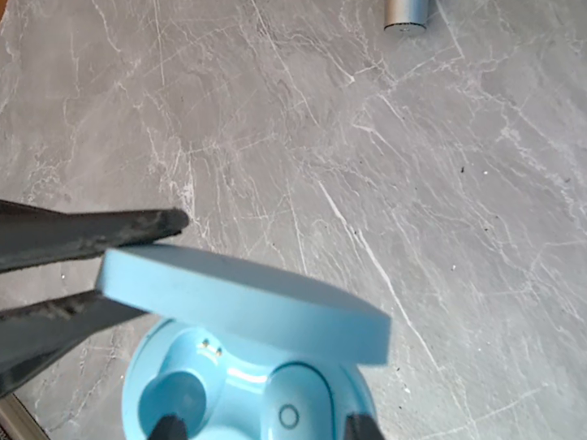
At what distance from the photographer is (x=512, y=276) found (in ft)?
0.993

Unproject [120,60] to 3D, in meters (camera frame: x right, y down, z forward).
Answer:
(-0.155, -0.134, 0.463)

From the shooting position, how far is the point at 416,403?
12.87 inches

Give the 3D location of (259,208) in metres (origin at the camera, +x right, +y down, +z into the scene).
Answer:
(-0.025, -0.010, 0.383)

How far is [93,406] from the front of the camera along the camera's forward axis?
454 mm

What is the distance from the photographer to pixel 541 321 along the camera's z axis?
0.295 metres

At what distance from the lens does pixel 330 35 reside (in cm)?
35.9

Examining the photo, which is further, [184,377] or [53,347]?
[184,377]

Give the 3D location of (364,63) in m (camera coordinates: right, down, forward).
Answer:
(0.045, -0.097, 0.347)

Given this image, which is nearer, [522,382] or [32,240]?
[32,240]

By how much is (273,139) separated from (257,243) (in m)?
0.068

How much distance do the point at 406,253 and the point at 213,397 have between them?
0.221 metres

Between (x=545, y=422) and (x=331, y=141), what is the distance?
18.2 cm

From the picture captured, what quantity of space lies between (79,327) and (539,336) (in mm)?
256

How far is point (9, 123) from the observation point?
0.541 m

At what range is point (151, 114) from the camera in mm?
441

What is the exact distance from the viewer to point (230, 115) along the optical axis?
1.311 feet

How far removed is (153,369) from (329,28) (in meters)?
0.282

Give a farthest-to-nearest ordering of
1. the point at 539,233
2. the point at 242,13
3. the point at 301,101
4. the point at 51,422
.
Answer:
the point at 51,422, the point at 242,13, the point at 301,101, the point at 539,233

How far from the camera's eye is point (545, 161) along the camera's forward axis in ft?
0.968

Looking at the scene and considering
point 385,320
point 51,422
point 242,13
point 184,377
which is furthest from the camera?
point 51,422

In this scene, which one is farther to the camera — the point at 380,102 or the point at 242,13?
the point at 242,13

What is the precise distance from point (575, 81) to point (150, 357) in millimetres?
258
